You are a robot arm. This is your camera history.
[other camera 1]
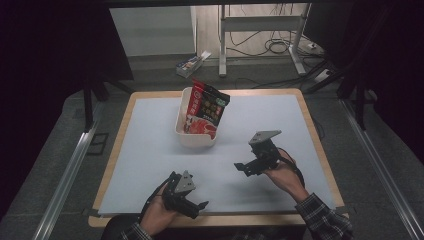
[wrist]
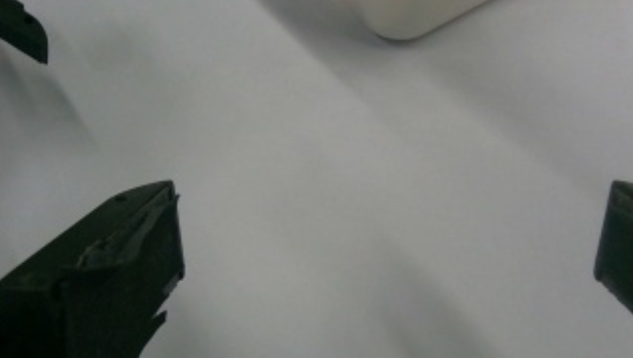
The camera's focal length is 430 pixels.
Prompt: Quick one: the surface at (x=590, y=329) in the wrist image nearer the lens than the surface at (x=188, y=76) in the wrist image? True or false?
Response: True.

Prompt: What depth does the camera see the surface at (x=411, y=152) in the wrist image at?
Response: ~19.3 cm.

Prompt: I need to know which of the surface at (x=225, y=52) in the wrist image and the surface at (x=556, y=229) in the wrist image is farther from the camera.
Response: The surface at (x=225, y=52) in the wrist image.

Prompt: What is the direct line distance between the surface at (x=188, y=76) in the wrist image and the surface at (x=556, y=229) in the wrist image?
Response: ~18.8 cm.

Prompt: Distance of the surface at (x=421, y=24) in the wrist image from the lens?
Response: ~20.7 cm.

